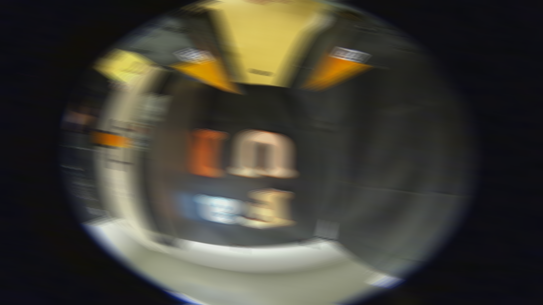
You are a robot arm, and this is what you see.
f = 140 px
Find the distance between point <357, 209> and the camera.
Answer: 620 mm.
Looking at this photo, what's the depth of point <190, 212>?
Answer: 499 mm.
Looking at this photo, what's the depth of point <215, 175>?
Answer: 762 mm.
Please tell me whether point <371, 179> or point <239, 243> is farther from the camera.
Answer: Point <239, 243>.
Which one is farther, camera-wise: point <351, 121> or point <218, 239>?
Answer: Point <218, 239>.
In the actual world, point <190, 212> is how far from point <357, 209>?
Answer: 909 mm.
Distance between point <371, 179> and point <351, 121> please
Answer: 374 mm.
